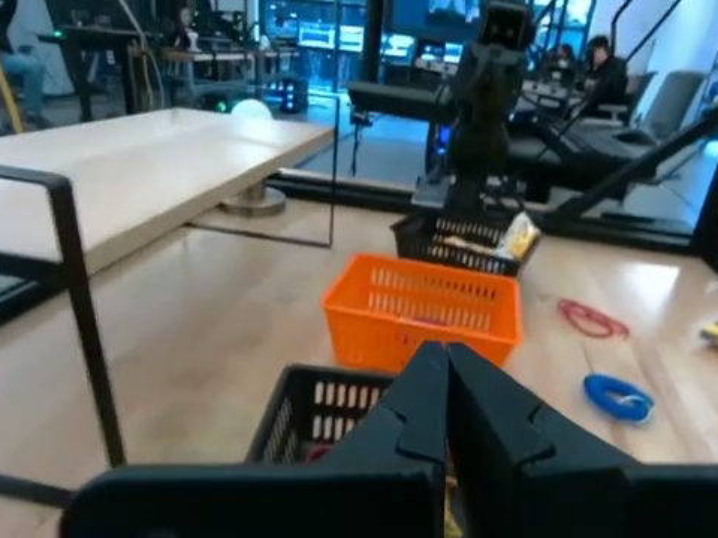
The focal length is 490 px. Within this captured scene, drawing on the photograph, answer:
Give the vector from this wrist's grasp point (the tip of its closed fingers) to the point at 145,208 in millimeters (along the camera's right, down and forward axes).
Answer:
(-132, -53, 161)

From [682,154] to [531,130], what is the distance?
0.484 meters

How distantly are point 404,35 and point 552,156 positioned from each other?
0.493 m

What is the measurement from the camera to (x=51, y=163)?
0.337 m

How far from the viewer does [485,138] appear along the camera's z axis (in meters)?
0.684

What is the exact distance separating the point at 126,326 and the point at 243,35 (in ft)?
13.063

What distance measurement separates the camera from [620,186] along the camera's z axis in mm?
703

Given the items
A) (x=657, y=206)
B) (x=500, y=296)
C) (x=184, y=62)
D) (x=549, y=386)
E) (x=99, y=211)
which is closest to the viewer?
(x=99, y=211)

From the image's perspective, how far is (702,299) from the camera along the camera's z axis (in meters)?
0.557

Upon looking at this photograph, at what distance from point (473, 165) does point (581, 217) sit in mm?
204

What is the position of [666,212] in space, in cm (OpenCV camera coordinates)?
(54.9, -10.0, 82.1)

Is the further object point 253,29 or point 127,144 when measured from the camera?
point 253,29

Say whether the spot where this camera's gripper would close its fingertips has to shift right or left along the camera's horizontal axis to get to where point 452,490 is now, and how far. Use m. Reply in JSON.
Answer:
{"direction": "right", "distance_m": 0.037}

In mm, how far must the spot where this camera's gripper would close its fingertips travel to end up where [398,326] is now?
252

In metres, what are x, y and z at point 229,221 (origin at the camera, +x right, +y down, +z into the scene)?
(-0.175, -0.064, 0.679)

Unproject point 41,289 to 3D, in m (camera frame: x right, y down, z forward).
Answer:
(-0.289, 0.019, 0.462)

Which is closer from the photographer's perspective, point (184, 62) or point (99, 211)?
point (99, 211)

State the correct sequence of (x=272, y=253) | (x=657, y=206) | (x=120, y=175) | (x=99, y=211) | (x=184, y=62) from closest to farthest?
1. (x=99, y=211)
2. (x=120, y=175)
3. (x=272, y=253)
4. (x=657, y=206)
5. (x=184, y=62)

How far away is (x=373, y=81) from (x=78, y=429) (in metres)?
1.129

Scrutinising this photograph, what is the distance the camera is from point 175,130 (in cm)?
46.9

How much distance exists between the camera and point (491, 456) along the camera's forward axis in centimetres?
6.8

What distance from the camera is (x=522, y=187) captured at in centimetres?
102.1

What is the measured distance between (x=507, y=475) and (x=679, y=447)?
1.172ft

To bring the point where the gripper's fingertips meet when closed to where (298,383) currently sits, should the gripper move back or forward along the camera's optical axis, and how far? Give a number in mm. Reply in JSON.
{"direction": "forward", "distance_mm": 194}

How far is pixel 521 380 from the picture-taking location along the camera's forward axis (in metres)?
0.394

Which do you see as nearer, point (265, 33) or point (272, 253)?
point (272, 253)

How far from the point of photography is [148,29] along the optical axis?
3.758 meters
